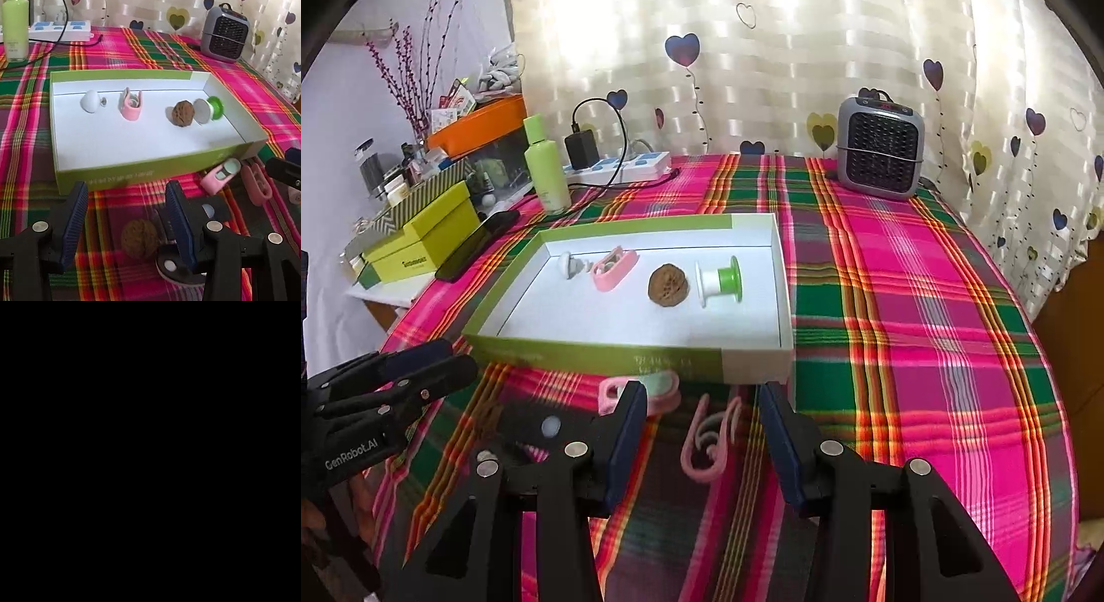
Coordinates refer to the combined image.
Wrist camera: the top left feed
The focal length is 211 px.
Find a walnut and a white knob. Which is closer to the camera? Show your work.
Walnut: pixel (139, 238), depth ~ 13.5 cm
White knob: pixel (91, 101), depth ~ 23.6 cm
Compare the depths: 13.5 < 23.6
Closer: walnut
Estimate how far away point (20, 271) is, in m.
0.051
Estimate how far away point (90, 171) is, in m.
0.151
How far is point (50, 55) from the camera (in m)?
0.342
